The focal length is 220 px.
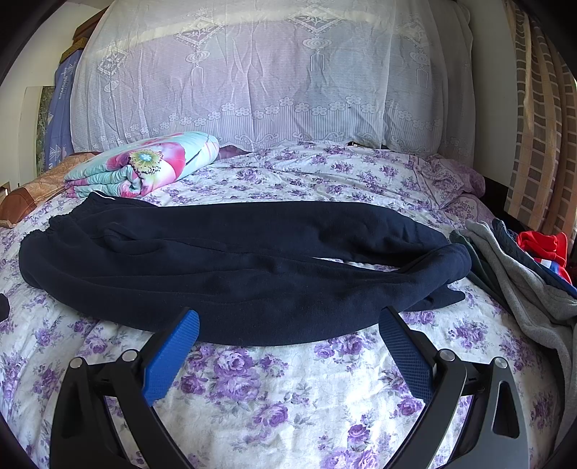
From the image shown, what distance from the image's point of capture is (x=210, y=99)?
64.7 centimetres

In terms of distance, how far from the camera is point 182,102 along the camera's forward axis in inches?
25.35

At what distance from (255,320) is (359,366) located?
0.294 ft

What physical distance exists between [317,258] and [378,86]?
2.189 ft

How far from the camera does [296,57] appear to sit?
559 millimetres

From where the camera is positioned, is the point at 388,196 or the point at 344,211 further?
the point at 388,196

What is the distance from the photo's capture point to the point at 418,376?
0.213 feet

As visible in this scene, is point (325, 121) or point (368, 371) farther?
point (325, 121)

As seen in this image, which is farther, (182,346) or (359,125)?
(359,125)

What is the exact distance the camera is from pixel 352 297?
0.18 meters

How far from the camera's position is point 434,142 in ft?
2.06

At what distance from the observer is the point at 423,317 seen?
0.20m

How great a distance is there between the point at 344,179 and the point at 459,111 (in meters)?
0.61

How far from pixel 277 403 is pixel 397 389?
9.3 centimetres

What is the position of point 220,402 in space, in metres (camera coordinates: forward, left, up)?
(0.113, 0.045, -0.101)

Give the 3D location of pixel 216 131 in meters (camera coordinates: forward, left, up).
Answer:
(0.720, 0.277, 0.428)

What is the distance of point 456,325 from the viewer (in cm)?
18.7

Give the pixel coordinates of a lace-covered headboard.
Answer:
[251, 71]
